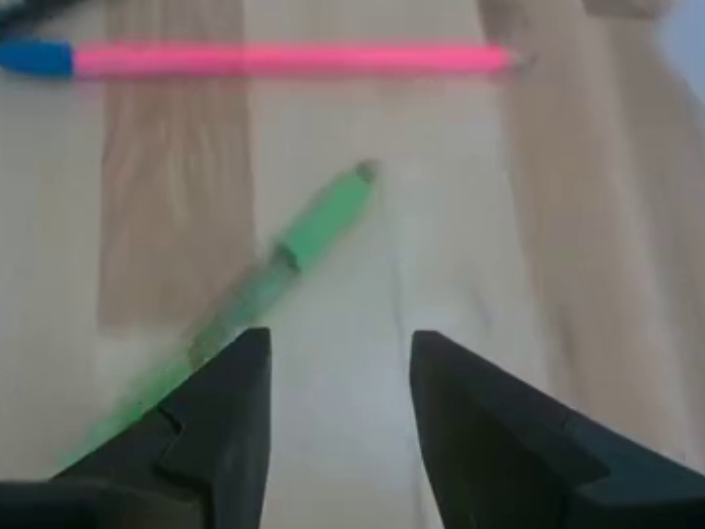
### To make the green pen at (335,209) bump the pink pen at (33,57) by a sideways shove, should the shove go leftward or rightward, as the camera sees it?
leftward

### Suppose the image is mirrored top-to-bottom; is the pink pen at (33,57) then positioned lower in it than the green pen at (335,209)?
yes

### Asked to hand over the left-hand one of the two as seen in the picture, which would you give, the pink pen at (33,57) or the green pen at (335,209)?
the pink pen

